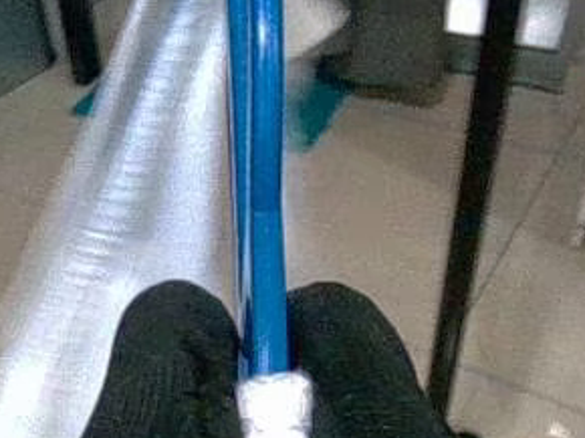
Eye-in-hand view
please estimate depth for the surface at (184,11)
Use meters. approx. 0.136 m
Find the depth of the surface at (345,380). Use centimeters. approx. 7.7 cm
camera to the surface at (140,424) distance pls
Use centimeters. approx. 6.7 cm
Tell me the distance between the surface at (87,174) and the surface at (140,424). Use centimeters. approx. 7.8 cm
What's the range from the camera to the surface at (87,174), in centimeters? approx. 13.8 cm
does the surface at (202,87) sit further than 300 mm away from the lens no
